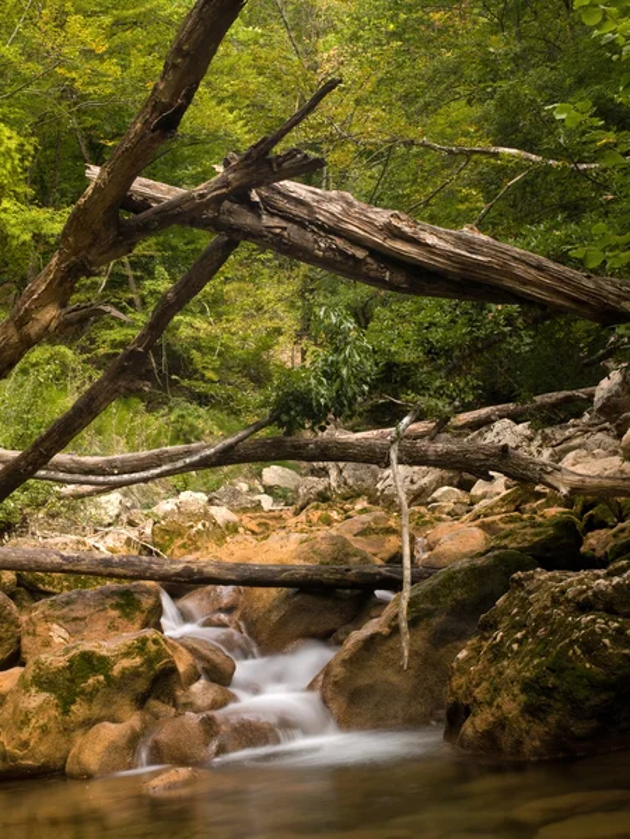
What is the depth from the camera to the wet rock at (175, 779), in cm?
568.8
